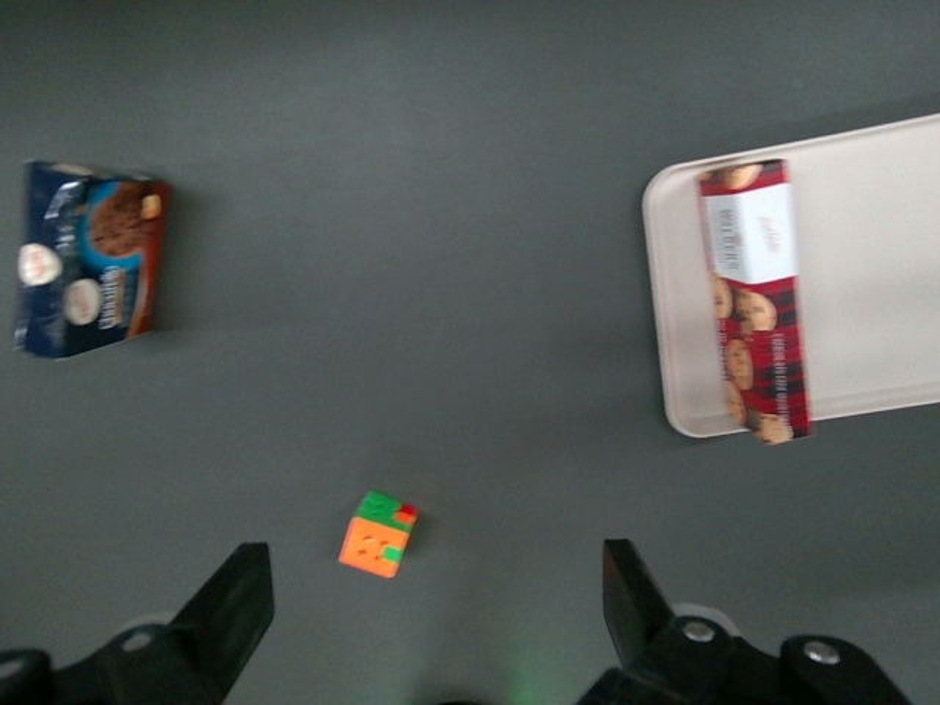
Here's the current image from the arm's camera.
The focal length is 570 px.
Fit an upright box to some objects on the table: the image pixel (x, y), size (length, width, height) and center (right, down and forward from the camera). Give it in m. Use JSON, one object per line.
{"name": "blue snack box", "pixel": [90, 251], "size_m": [0.159, 0.061, 0.101], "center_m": [-0.337, -0.084, 0.517]}
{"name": "orange green puzzle cube", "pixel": [376, 539], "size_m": [0.063, 0.059, 0.055], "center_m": [-0.094, 0.186, 0.596]}

